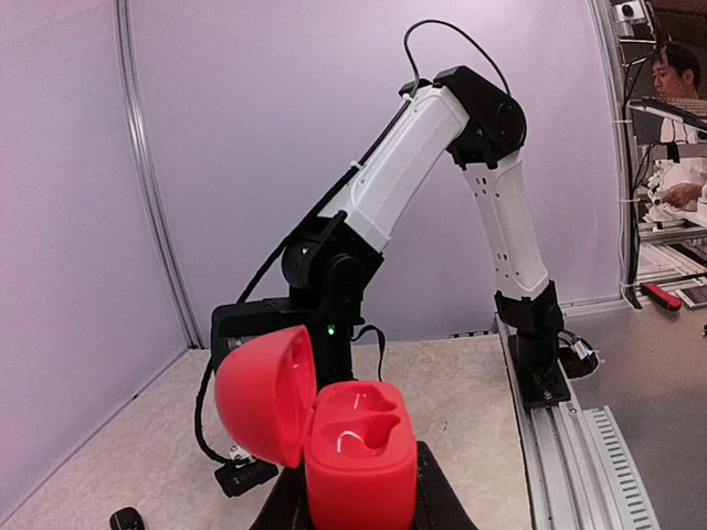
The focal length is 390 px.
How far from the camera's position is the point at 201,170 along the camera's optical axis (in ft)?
2.662

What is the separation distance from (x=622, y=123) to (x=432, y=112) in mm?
485

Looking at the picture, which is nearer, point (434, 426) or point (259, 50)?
point (434, 426)

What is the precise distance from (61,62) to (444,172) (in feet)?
2.702

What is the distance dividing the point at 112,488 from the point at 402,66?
86.1cm

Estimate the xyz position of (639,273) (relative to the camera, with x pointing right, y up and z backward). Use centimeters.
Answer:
(68.5, -1.8, -76.9)

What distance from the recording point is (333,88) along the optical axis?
0.701 metres

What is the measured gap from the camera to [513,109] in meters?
0.381

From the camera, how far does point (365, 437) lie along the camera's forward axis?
0.076m

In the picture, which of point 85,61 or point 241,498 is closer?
point 241,498

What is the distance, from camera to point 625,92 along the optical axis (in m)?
0.551

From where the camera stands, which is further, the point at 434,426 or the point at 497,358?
the point at 497,358

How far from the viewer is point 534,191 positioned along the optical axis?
2.223 feet

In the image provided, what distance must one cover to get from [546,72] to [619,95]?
0.148 m

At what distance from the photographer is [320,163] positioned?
753mm

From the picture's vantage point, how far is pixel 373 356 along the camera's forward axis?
2.336 feet

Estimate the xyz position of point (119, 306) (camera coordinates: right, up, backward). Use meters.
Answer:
(-0.505, -0.087, -0.733)
